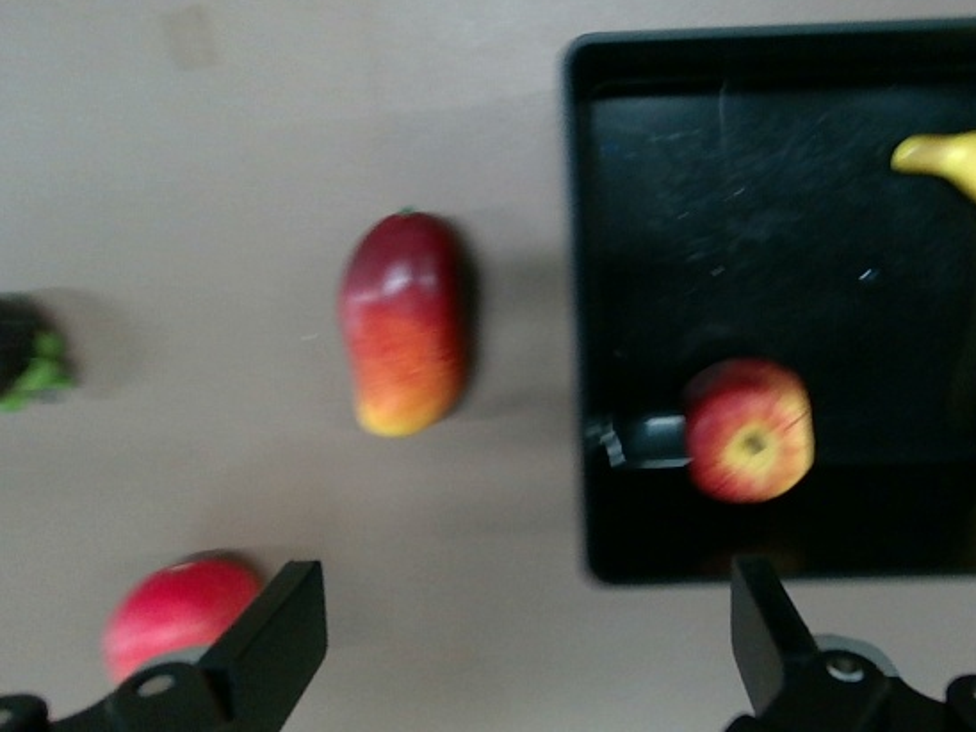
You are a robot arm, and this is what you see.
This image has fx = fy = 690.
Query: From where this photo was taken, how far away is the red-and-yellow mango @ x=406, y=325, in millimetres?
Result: 335 mm, roughly.
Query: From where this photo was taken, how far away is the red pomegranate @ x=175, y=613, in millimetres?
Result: 383 mm, roughly.
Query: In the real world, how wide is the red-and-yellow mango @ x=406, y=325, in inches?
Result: Just about 2.4 in.
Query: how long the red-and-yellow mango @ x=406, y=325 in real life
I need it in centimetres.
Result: Around 11.2 cm long.
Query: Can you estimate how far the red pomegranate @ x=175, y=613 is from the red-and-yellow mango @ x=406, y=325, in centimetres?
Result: Straight line: 22.1 cm.
